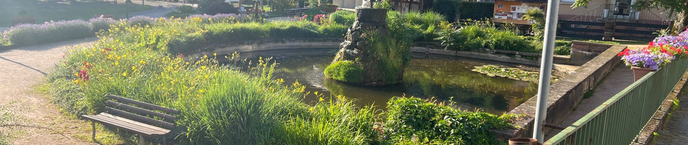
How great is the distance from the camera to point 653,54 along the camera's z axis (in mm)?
7141

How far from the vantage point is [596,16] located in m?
27.5

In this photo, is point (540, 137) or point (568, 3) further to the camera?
point (568, 3)

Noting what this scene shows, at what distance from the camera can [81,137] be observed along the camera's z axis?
22.4ft

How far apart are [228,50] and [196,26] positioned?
4.44ft

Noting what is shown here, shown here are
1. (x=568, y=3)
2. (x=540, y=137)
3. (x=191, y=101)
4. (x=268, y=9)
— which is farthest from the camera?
(x=268, y=9)

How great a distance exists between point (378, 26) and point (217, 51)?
613cm

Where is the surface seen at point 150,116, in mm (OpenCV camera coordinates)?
(-2650, 596, 7074)

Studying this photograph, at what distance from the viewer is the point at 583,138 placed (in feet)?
12.3

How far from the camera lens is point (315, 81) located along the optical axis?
12.5m

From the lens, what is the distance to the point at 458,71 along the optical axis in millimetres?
14586

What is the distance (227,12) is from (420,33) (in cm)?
1667

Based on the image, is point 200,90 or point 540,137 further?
point 200,90

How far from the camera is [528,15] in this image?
74.8 ft

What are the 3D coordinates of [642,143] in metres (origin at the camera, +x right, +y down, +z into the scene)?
(3.07, 0.72, 5.32)

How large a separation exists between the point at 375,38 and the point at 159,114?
643cm

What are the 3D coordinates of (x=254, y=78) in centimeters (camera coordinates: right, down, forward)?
(-156, 10, 898)

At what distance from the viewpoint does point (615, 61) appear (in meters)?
12.3

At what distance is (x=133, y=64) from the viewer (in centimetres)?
937

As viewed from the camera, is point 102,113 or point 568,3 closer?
point 102,113

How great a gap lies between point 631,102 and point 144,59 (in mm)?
8297

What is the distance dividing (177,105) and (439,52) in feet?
40.3

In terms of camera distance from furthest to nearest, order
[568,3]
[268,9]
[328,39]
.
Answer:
1. [268,9]
2. [568,3]
3. [328,39]
